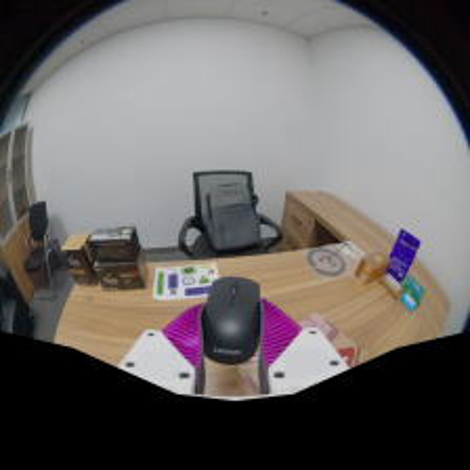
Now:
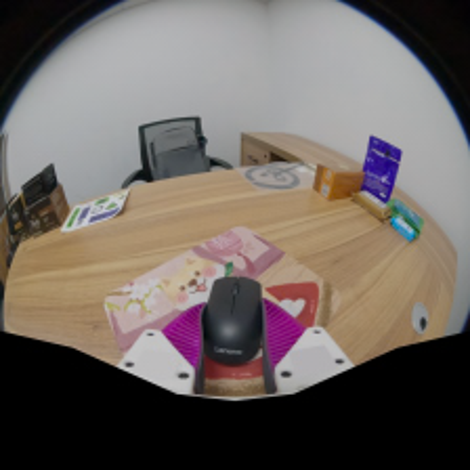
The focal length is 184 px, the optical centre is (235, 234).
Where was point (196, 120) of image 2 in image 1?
[248, 175]
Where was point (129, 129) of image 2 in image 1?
[177, 168]
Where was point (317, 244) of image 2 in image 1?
[356, 323]
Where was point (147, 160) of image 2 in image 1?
[200, 208]
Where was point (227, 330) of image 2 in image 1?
moved
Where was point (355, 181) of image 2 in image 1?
[383, 267]
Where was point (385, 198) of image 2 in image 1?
[401, 277]
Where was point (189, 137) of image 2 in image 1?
[243, 194]
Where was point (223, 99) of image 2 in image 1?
[269, 152]
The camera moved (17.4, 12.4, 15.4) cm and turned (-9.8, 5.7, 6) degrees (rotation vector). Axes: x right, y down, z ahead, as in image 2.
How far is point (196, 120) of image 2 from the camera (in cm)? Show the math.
In image 1: (248, 175)
Lens distortion: too large to triangulate
Depth ~ 102.1 cm
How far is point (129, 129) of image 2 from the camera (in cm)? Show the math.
In image 1: (177, 168)
Lens distortion: too large to triangulate
Depth ~ 111.4 cm
